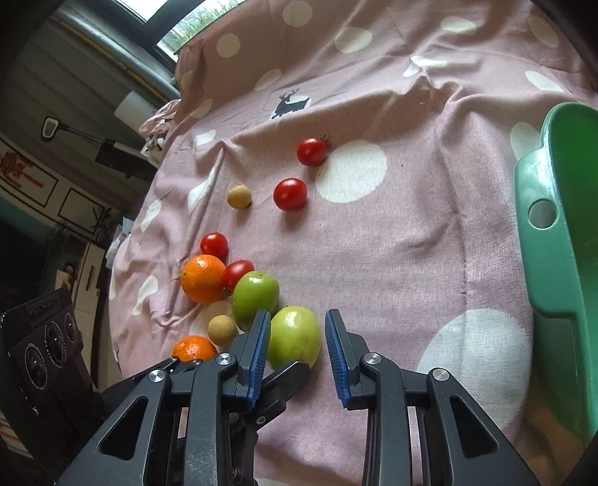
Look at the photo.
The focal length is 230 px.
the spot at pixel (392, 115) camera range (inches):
6.6
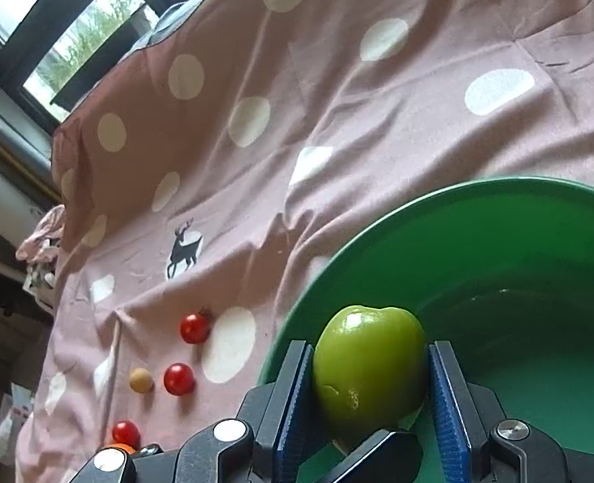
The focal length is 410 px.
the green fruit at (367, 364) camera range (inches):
4.1
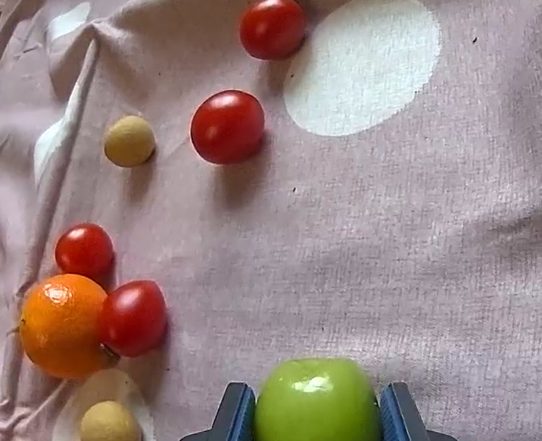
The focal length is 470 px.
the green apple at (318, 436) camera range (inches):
3.9
